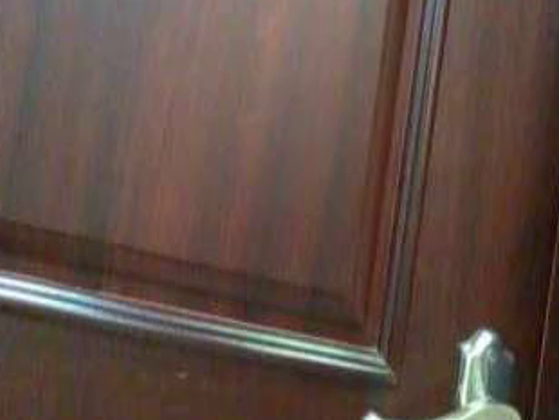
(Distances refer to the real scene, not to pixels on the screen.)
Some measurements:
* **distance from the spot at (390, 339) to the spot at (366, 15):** 7.2 inches
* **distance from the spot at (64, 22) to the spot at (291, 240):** 7.6 inches
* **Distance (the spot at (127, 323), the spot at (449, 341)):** 9.3 inches
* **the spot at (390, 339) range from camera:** 17.0 inches
